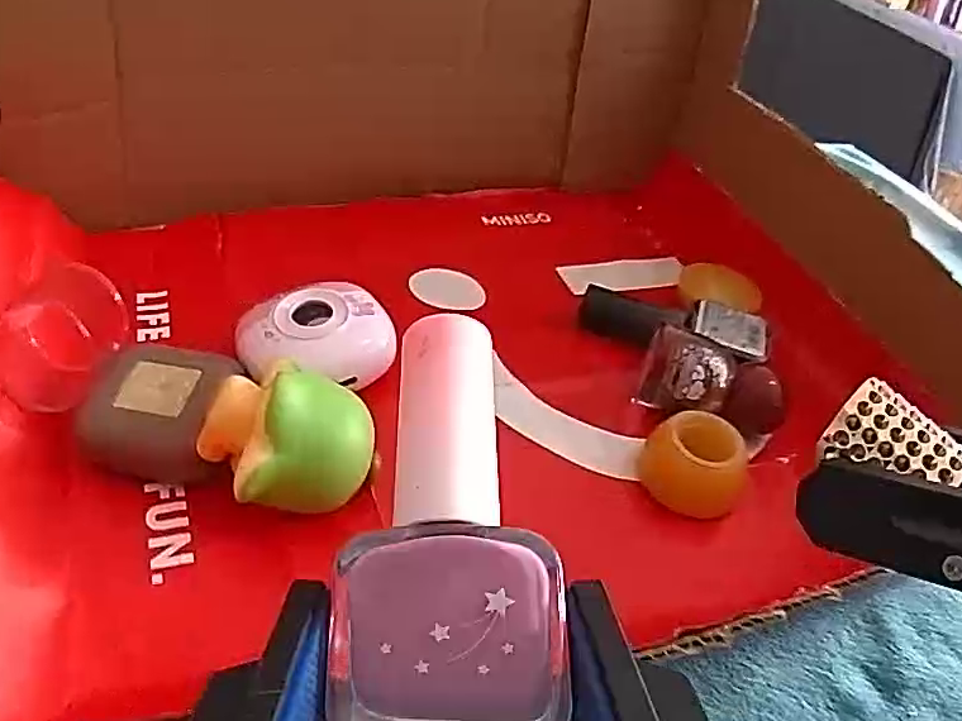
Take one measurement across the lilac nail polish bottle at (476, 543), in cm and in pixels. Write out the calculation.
Physical size ≈ 3.0 cm
Opposite edges: (353, 539), (552, 547)
Size in the image = sqrt((552 - 353)^2 + (547 - 539)^2) = 199 px
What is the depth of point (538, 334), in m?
0.305
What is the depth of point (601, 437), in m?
0.263
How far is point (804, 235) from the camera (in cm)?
31.6
